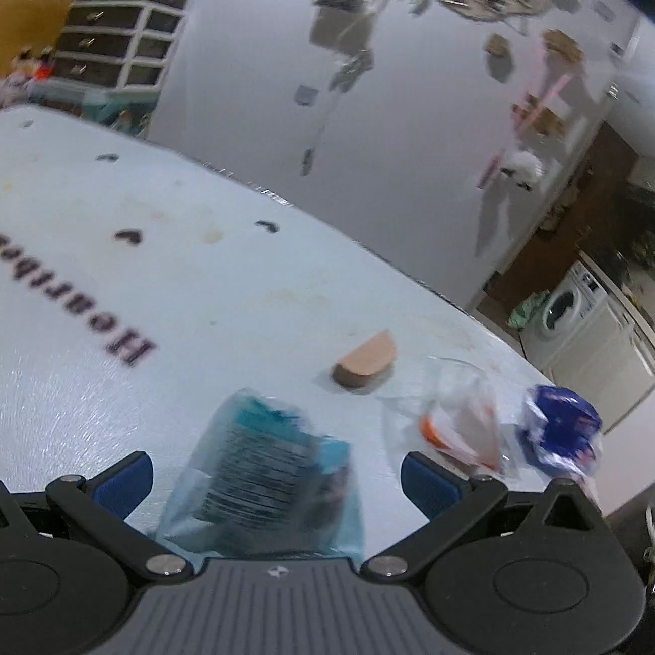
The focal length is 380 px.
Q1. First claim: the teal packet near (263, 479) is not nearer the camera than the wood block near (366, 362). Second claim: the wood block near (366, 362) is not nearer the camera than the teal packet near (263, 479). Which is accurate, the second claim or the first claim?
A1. the second claim

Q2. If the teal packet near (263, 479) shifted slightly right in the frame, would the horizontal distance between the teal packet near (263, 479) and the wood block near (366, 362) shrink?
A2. yes

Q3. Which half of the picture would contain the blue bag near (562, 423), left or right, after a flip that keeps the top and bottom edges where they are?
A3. left

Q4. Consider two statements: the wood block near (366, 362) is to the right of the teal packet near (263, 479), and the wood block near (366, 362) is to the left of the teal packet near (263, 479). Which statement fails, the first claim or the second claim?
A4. the second claim

